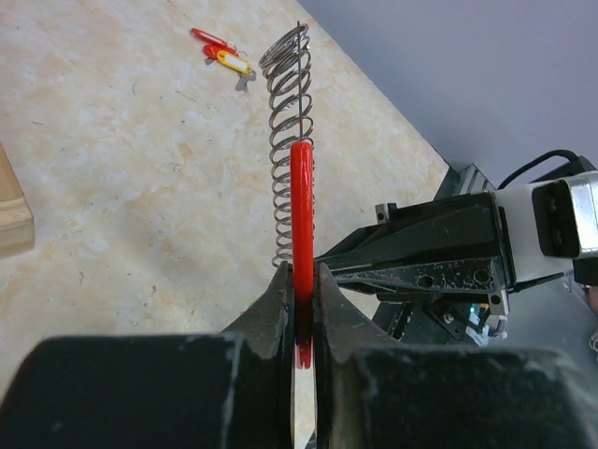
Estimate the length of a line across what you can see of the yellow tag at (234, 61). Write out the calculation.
Real size ≈ 4.8 cm
Endpoints: (216, 53), (251, 70)
Size in pixels = sqrt((251 - 216)^2 + (70 - 53)^2) = 39 px
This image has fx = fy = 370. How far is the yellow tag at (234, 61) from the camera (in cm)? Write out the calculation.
Depth = focal length * real size / size in pixels = 370 * 4.8 / 39 = 45.5 cm
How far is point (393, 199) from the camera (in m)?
0.546
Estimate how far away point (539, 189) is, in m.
0.202
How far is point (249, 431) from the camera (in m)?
0.038
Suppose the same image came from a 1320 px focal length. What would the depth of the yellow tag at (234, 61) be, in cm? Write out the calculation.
Depth = focal length * real size / size in pixels = 1320 * 4.8 / 39 = 162.5 cm
